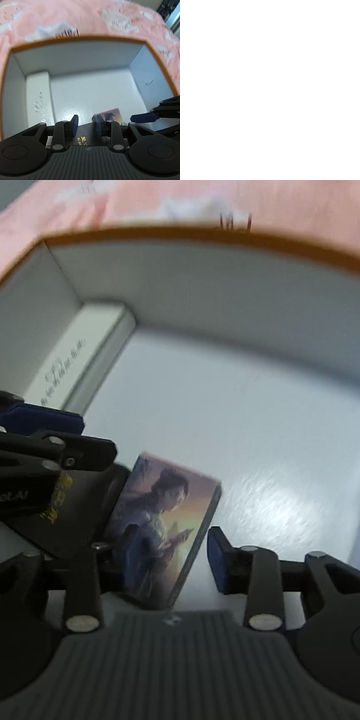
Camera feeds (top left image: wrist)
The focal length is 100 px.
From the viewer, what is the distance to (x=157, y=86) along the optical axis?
0.679 feet

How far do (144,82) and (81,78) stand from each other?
0.552ft

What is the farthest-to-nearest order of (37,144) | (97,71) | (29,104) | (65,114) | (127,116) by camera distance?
(97,71) → (127,116) → (65,114) → (29,104) → (37,144)

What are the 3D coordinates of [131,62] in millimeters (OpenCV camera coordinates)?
(126, -84, 287)

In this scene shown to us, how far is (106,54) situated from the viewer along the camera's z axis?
0.235 meters

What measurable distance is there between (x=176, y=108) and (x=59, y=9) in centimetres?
38.7

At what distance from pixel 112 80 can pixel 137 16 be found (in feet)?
2.124

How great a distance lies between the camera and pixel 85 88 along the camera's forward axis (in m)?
0.249

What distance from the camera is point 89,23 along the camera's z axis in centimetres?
27.1

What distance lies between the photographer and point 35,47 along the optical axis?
15.8 cm

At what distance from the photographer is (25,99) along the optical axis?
0.594 feet

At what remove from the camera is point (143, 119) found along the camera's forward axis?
0.166 m

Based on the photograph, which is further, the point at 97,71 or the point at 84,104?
the point at 97,71

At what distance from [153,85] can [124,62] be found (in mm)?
108

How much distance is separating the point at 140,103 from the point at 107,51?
16.4 centimetres

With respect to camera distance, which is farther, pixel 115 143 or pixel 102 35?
pixel 102 35

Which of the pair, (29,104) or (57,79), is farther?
(57,79)

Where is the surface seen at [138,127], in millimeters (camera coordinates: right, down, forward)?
(46, 35, 84)

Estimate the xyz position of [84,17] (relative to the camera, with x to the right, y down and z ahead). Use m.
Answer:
(-0.017, -0.225, 0.264)

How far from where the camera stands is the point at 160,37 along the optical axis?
47.5cm

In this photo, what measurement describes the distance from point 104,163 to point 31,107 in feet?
0.597

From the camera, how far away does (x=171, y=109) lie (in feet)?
0.379

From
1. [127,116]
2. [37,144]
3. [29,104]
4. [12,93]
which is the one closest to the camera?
[37,144]
